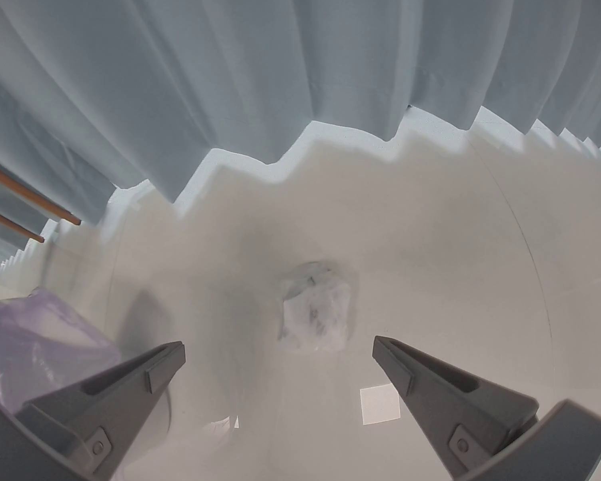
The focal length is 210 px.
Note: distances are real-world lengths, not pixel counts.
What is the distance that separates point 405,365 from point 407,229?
25.3 cm

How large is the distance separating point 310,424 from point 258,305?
0.172 meters

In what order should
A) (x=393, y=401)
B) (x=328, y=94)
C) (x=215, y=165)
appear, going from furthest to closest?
(x=215, y=165), (x=328, y=94), (x=393, y=401)

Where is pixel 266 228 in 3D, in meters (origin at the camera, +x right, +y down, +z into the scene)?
(-0.054, -0.019, 0.326)

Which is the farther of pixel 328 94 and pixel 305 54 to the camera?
pixel 328 94

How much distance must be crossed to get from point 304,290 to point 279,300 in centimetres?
3.9

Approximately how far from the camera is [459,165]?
312mm

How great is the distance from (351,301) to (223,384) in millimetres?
211

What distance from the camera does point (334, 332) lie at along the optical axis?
0.247m

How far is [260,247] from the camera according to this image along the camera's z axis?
0.316m

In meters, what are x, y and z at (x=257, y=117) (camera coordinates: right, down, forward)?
(-0.062, -0.188, 0.284)

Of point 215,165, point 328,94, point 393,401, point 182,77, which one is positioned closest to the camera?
point 393,401

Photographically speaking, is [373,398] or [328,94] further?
[328,94]

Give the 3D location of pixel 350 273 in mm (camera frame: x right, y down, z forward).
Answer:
(69, 44, 278)

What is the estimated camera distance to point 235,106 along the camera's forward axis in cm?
27.7

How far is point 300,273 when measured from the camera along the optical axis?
0.286 metres

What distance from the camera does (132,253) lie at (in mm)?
343

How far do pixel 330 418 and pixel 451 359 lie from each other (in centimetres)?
16.8

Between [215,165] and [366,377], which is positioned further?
[215,165]

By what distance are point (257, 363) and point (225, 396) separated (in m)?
0.069

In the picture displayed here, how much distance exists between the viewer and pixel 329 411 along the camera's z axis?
20.7 cm

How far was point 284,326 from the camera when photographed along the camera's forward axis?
10.30 inches

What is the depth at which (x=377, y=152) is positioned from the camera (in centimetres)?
35.0
